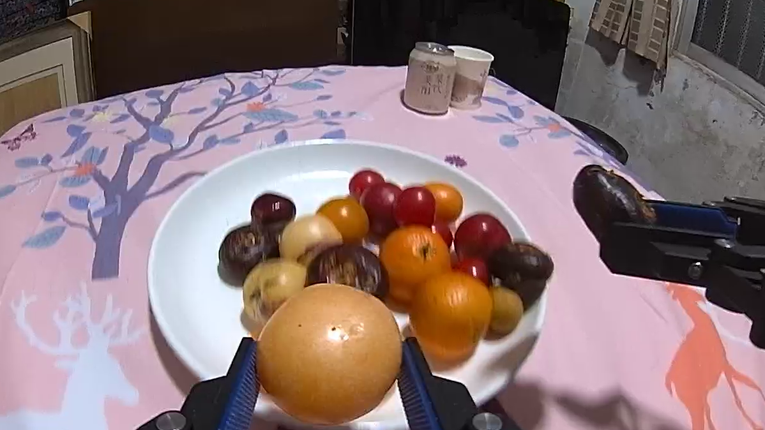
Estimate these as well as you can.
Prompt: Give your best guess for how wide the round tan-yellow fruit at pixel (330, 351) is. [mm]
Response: around 41 millimeters

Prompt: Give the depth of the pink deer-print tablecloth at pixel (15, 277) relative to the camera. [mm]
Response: around 235 millimeters

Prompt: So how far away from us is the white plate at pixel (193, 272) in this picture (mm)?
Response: around 246 millimeters

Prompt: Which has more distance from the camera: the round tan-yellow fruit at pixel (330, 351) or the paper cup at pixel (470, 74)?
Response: the paper cup

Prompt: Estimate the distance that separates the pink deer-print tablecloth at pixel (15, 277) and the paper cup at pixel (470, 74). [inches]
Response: around 22.6 inches

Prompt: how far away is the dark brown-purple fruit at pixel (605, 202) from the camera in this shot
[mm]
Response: around 117 millimeters

